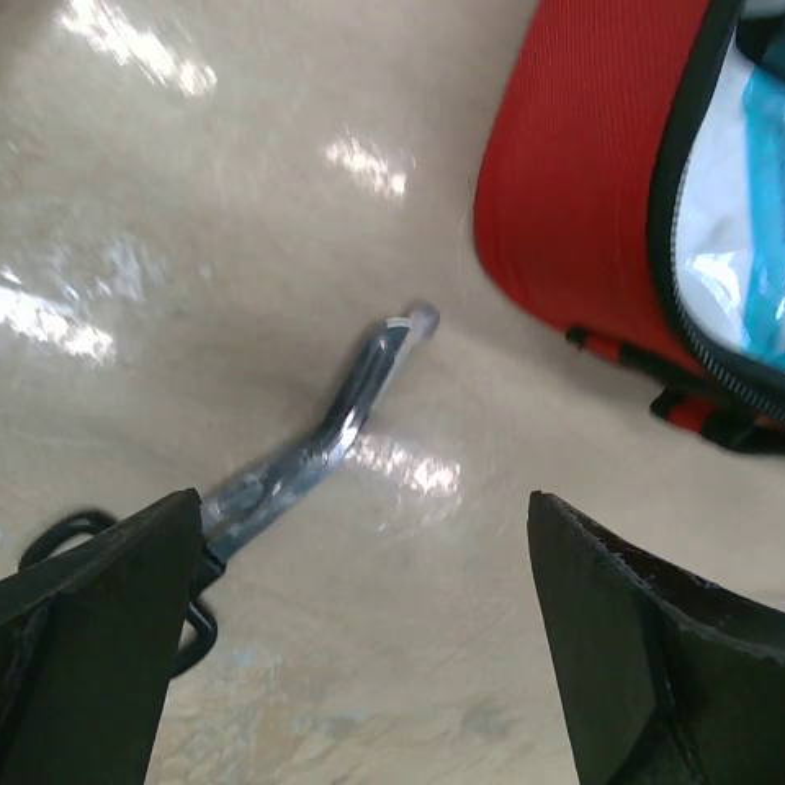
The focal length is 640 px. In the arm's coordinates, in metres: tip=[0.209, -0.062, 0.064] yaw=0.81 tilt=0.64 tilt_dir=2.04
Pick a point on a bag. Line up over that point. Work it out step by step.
Bag: at (614, 77)
Spot straight below the gripper: (331, 442)
Gap right in the image ≈ 0.045 m
Gap up in the image ≈ 0.090 m
Image right, in the arm's axes = (cos(yaw), sin(yaw)) = (cos(0.81), sin(0.81)) = (0.689, 0.724)
Image up, in the arm's axes = (-sin(yaw), cos(yaw)) = (-0.724, 0.689)
Move = gap right * image right + gap up * image up = 0.045 * (0.689, 0.724) + 0.090 * (-0.724, 0.689) = (-0.034, 0.095) m
Target = tip + move = (0.209, -0.062) + (-0.034, 0.095) = (0.175, 0.033) m
Distance to move = sqrt((-0.034)^2 + 0.095^2) = 0.101 m
Already lined up (within 0.02 m)? 0.101 >= 0.02, so no
